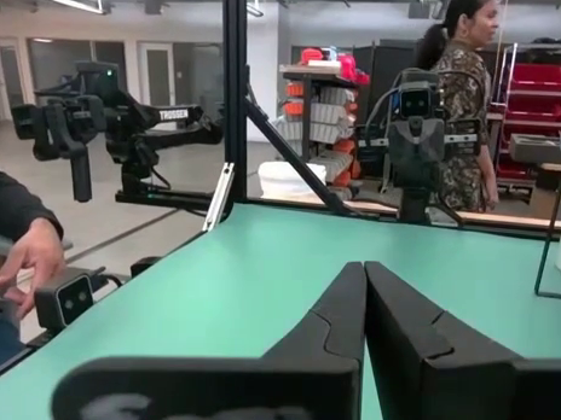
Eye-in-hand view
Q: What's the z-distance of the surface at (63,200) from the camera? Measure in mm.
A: 3664 millimeters
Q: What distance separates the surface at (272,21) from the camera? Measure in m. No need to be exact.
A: 4.57 meters
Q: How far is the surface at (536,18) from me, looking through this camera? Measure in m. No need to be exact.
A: 3.64 meters
